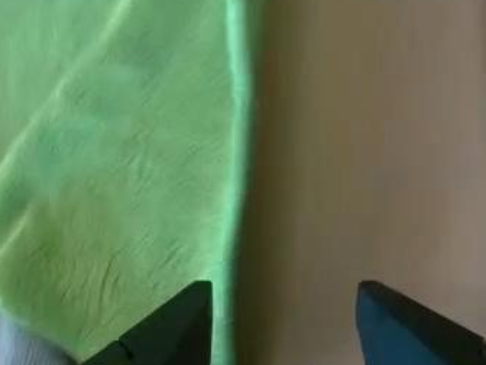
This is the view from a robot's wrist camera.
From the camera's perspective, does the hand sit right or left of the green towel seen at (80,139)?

Right

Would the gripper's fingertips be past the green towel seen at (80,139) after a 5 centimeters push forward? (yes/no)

No

